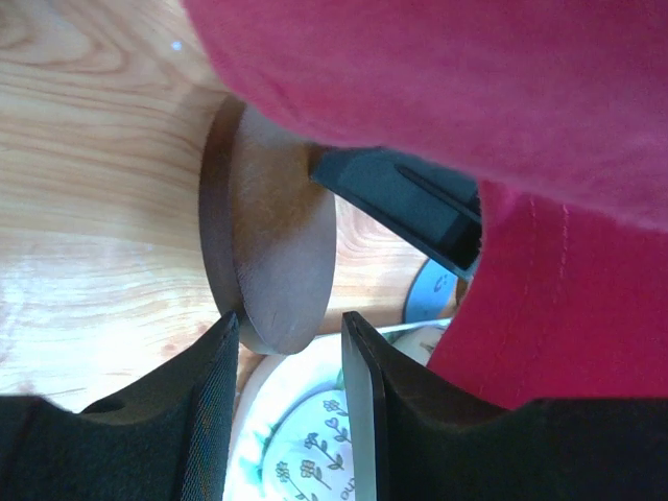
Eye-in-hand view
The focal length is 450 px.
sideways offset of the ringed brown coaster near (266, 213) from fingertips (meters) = 0.01 to the left
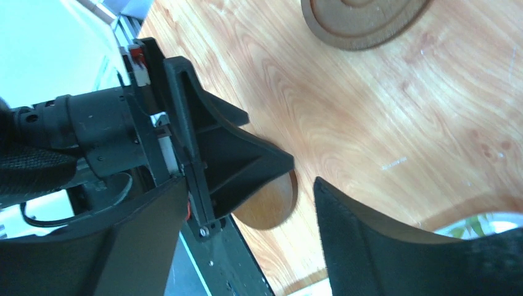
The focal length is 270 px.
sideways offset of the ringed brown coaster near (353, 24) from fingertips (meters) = 0.09 to the right
